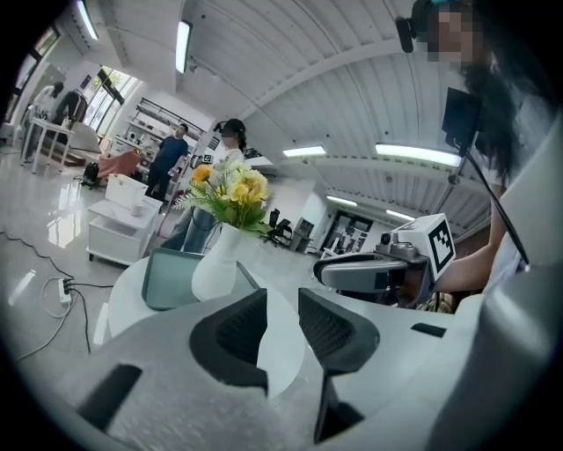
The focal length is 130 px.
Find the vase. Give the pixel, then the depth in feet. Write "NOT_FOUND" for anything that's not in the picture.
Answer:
(215, 265), 0.9 ft
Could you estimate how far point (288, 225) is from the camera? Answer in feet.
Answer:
around 15.9 ft
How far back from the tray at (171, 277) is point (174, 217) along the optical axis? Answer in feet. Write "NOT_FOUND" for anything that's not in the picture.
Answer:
around 6.3 ft
